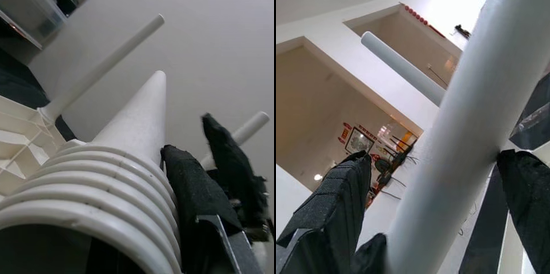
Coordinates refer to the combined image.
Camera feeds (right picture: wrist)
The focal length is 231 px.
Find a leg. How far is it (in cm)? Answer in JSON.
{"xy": [482, 125], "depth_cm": 8.7}
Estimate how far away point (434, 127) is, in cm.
9.5
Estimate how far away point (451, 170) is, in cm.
9.2
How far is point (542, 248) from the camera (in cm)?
7.1
